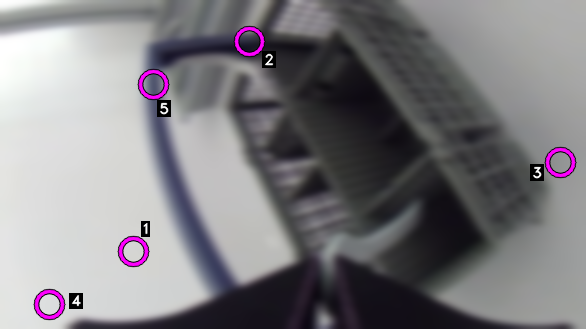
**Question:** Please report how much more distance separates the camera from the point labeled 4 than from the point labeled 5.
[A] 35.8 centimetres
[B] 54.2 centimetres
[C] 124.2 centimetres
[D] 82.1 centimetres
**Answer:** A

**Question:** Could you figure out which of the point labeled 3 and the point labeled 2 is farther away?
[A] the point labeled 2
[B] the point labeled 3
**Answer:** A

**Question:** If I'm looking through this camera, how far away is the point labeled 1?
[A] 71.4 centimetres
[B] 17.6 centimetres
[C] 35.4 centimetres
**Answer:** A

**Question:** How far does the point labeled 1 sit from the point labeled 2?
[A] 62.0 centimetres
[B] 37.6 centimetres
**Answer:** A

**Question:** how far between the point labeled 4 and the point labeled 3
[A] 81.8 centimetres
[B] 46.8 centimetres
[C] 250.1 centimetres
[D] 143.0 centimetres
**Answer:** A

